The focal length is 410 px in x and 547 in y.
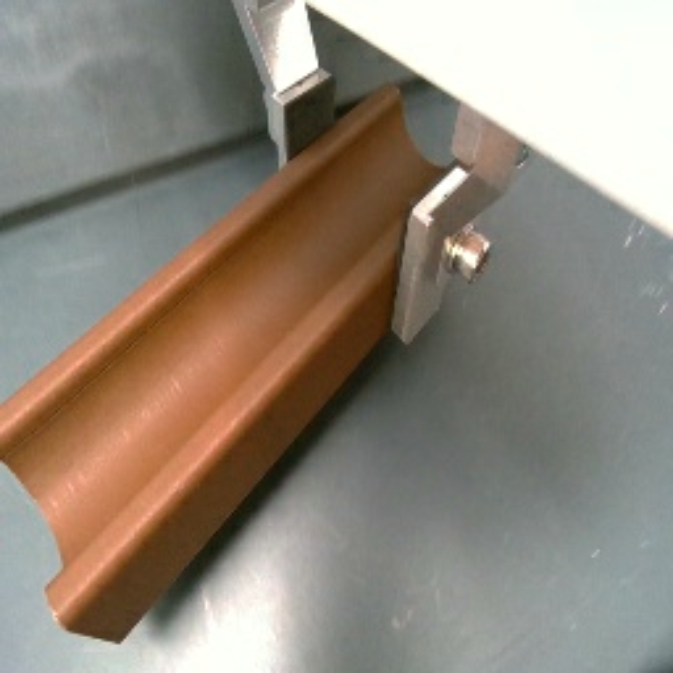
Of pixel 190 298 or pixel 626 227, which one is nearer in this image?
pixel 190 298

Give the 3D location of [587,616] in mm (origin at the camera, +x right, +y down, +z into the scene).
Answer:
(77, 62, 121)

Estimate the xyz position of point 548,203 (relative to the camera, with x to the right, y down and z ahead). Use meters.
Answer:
(0.102, -0.047, 0.190)

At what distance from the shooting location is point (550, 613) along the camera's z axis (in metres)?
0.121

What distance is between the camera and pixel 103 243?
18.3cm

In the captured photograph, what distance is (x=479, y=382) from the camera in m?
0.153

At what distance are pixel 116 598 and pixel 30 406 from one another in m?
0.043

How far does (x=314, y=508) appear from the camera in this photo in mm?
135

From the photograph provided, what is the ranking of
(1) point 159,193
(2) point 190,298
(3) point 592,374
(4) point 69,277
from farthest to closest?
(1) point 159,193 → (4) point 69,277 → (3) point 592,374 → (2) point 190,298

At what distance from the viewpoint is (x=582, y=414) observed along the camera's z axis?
0.484 ft

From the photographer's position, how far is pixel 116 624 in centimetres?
10.4

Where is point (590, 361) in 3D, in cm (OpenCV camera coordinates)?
(10.0, 0.6, 15.6)

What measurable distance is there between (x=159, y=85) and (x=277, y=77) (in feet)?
0.259

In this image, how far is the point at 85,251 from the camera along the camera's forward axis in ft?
0.594

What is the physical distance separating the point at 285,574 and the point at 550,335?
0.120 metres

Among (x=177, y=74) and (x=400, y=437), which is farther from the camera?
(x=177, y=74)

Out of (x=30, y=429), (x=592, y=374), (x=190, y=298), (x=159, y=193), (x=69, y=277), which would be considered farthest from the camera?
(x=159, y=193)

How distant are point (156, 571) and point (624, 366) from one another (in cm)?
16.9

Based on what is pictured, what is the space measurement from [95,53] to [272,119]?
92 millimetres

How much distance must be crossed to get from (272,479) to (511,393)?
90 mm

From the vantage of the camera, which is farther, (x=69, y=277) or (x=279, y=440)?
(x=69, y=277)

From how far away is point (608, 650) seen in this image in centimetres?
11.7

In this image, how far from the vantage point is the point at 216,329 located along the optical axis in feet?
0.408
